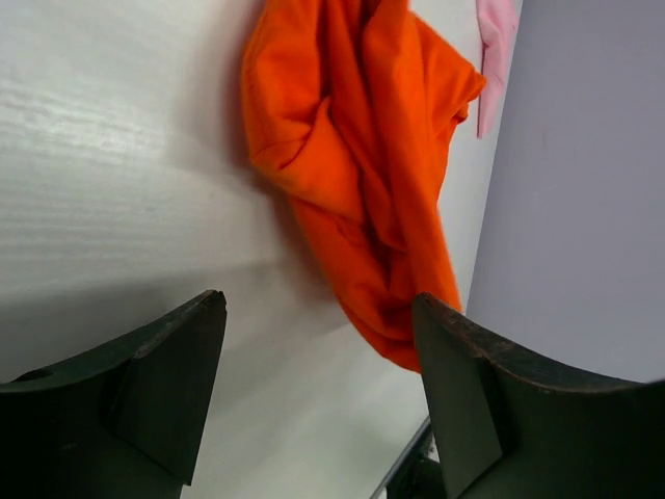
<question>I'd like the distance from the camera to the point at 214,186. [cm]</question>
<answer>15.4</answer>
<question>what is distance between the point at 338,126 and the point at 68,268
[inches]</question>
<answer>4.8</answer>
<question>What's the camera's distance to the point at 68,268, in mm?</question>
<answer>111</answer>
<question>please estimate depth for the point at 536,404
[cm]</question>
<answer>6.0</answer>
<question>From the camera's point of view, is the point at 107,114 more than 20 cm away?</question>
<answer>No</answer>
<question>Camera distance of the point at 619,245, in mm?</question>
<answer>683</answer>
